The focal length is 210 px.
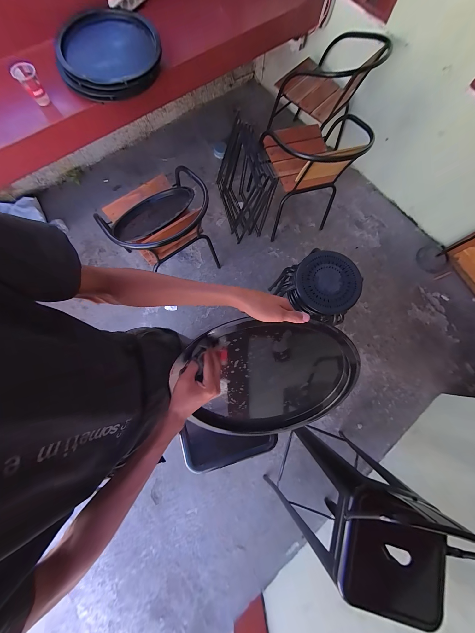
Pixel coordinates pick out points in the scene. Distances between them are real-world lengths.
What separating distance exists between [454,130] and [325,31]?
110.6 cm

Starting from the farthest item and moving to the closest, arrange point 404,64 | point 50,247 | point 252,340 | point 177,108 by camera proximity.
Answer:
point 177,108
point 404,64
point 252,340
point 50,247

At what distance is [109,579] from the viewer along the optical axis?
1.17 meters

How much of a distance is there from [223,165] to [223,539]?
100.87 inches

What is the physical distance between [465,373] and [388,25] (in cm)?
225.2

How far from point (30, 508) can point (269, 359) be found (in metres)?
0.41

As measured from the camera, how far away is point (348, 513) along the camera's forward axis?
24.24 inches

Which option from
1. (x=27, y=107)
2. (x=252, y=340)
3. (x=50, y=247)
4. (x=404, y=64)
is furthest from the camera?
(x=404, y=64)

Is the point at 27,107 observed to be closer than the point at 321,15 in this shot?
Yes

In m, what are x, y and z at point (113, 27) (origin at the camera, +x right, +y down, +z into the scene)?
(-0.607, -1.416, 1.029)

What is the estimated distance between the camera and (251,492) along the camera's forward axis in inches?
49.74

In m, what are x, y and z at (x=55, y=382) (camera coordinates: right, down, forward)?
(-0.209, 0.076, 0.242)

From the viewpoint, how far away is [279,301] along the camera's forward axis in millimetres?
381

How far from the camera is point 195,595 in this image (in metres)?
1.16

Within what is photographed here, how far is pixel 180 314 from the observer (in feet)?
4.99

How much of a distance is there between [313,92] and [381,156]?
0.70 m

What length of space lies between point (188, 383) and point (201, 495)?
131.3cm

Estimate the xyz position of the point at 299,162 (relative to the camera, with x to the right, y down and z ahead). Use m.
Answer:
(0.388, -0.958, 1.310)

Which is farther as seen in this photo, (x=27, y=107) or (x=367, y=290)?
(x=367, y=290)

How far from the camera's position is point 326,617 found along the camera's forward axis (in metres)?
0.92

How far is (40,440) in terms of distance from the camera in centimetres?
23.0

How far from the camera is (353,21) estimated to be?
1.34 metres
